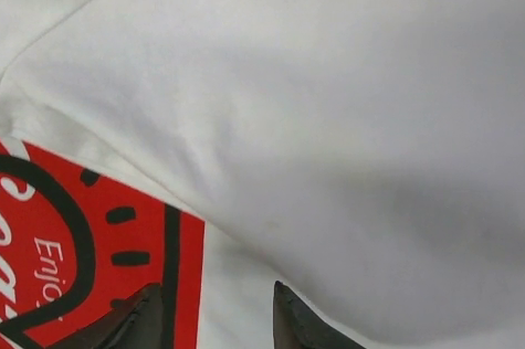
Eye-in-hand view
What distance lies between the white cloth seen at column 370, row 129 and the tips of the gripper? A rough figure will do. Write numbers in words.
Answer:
Seventy-eight millimetres
